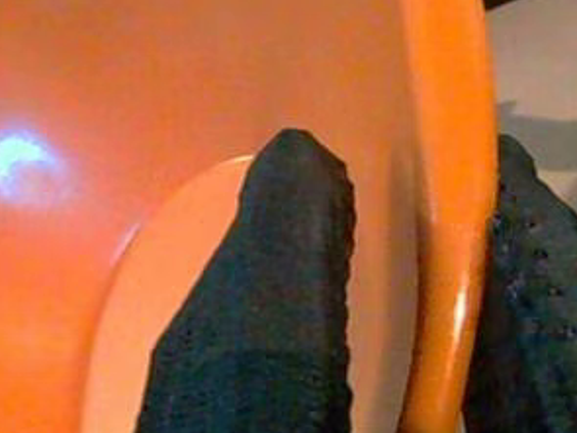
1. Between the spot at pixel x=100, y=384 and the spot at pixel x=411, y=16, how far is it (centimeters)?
A string stretched from the spot at pixel x=411, y=16 to the spot at pixel x=100, y=384 would measure 16.1 cm.
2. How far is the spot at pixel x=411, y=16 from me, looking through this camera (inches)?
The range from the camera to the spot at pixel x=411, y=16 is 3.3 in.
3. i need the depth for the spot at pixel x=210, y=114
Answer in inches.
The distance from the camera to the spot at pixel x=210, y=114 is 8.0 in.
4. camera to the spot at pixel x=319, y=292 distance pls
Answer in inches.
Along the camera's viewing axis, the spot at pixel x=319, y=292 is 2.7 in out.
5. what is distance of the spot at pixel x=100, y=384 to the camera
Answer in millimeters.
Relative to the camera, the spot at pixel x=100, y=384 sits at a depth of 217 mm.
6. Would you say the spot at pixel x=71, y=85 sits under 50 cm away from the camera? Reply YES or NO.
YES
